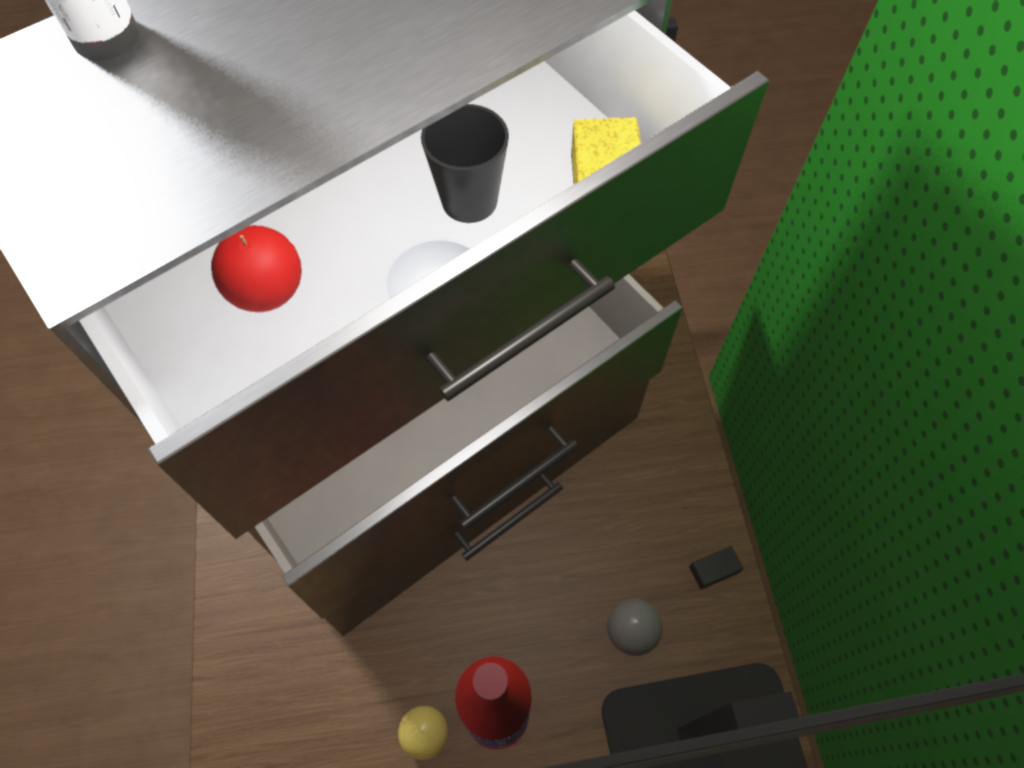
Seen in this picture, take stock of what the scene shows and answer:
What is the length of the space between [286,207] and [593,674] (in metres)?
0.650

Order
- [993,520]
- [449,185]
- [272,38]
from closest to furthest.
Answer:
[272,38], [449,185], [993,520]

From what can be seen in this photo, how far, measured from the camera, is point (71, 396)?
6.056ft

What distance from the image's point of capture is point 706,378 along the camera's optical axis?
1.863 metres

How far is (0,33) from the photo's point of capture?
238.8 centimetres

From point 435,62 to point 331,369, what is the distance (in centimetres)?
24.4

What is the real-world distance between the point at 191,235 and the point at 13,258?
0.108 m

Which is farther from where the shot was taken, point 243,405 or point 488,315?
point 488,315

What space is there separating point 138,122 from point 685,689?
827 millimetres

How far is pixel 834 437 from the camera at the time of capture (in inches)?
50.07

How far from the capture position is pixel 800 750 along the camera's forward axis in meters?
0.946

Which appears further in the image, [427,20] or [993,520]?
[993,520]

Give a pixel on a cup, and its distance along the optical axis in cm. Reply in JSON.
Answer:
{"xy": [467, 147], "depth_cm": 70.0}

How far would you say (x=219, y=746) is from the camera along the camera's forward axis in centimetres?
95.8

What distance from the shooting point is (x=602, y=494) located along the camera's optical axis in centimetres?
109.9

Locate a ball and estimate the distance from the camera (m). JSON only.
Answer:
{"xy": [423, 732], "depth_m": 0.913}

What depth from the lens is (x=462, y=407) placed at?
0.975 metres

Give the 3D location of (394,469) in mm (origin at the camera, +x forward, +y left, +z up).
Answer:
(939, 135, -98)

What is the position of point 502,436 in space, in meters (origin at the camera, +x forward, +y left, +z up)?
(0.806, 0.009, -0.052)
